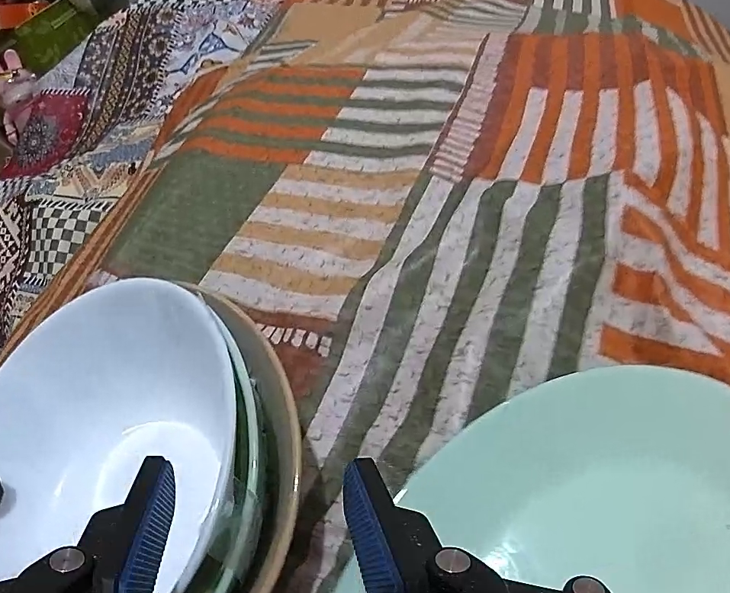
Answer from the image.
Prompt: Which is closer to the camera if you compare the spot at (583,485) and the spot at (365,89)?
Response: the spot at (583,485)

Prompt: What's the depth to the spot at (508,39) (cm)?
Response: 31.2 cm

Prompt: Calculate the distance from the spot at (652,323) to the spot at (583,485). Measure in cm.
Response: 6.7 cm

